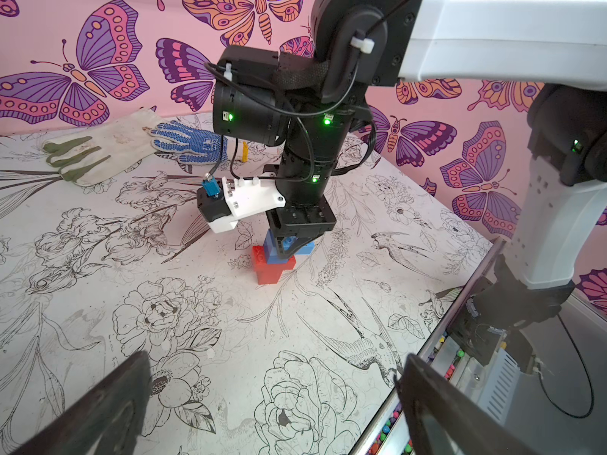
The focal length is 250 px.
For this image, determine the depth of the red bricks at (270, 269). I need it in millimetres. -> That's 385 millimetres.
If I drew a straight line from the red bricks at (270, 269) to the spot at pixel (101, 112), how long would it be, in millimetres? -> They're about 527 millimetres apart.
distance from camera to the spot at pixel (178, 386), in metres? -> I'd say 0.29 metres.
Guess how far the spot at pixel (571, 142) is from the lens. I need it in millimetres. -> Estimated at 273 millimetres.
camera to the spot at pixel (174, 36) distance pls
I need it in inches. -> The depth is 21 inches.
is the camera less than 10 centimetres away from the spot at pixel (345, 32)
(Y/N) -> N
